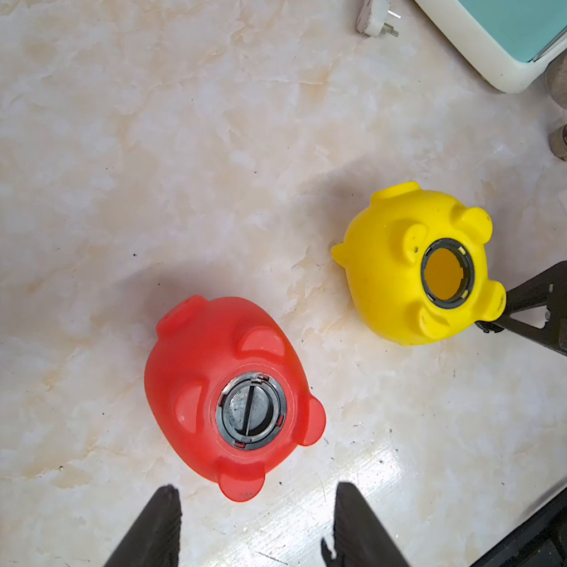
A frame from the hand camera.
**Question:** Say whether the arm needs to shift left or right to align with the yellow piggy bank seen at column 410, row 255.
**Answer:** right

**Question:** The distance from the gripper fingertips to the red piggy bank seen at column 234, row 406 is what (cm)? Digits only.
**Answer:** 13.1

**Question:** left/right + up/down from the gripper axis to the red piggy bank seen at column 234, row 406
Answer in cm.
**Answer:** 0.9 to the left / 6.9 down

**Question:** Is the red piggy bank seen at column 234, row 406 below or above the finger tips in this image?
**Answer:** above

